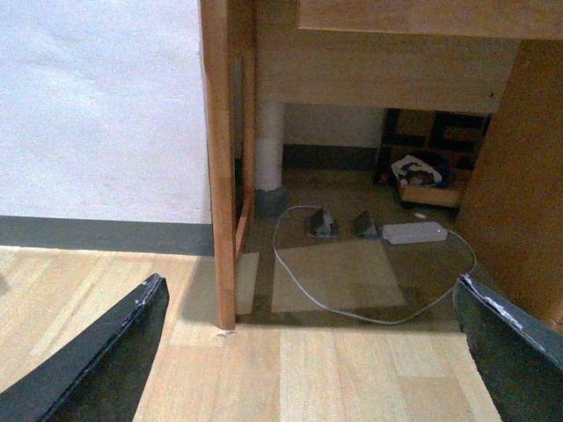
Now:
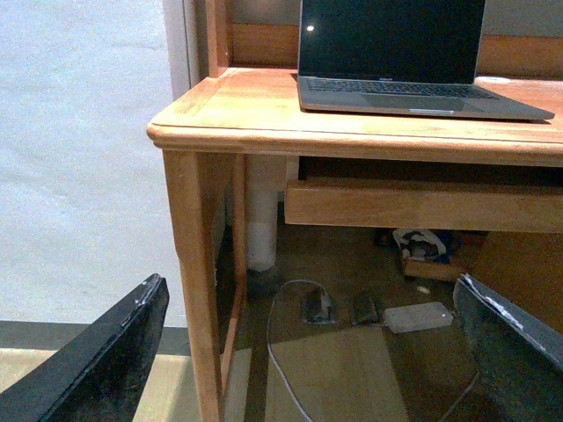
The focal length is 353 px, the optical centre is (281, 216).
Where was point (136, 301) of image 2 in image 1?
on the gripper
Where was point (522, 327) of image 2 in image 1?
on the gripper
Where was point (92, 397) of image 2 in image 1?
on the gripper
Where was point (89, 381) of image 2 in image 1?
on the gripper
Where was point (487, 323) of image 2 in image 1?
on the gripper
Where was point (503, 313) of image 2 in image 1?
on the gripper
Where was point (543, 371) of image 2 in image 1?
on the gripper
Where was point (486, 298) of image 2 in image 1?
on the gripper
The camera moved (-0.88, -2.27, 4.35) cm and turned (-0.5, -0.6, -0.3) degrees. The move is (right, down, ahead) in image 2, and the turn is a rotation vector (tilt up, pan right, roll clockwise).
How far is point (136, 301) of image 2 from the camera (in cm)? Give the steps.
In image 1: it moves with the camera, so can't triangulate
Depth ≈ 8.5 cm
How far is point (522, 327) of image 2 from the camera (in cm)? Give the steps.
In image 1: it moves with the camera, so can't triangulate
Depth ≈ 7.7 cm
